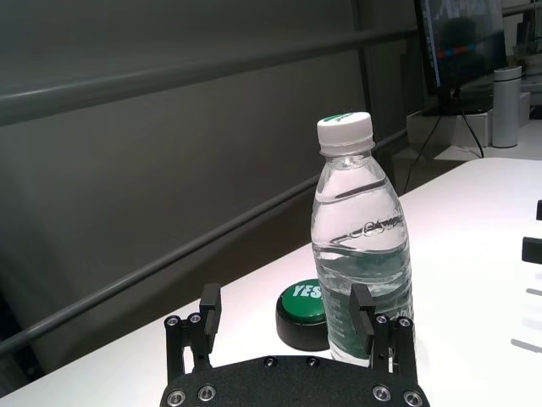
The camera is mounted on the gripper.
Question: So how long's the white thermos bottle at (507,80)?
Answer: 21.2 centimeters

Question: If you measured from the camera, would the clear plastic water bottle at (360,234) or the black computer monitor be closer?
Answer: the clear plastic water bottle

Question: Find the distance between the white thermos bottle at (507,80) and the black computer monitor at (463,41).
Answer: 16.1 centimeters

